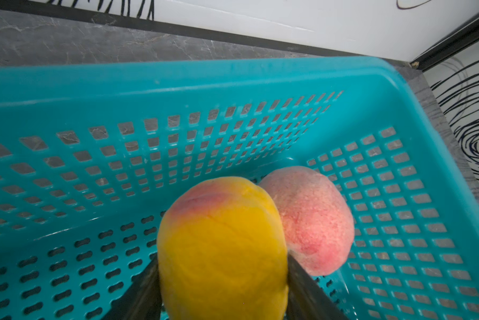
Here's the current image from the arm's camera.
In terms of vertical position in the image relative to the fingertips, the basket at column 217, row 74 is further up.
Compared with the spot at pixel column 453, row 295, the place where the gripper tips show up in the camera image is higher.
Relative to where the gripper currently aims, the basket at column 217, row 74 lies 0.002 m left and 0.084 m up.
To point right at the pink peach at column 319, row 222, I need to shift 0.065 m right and 0.001 m up.
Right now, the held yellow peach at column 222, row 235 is 0.031 m from the gripper tips.
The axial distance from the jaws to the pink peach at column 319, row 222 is 0.027 m.
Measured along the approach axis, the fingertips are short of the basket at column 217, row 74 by 0.027 m.
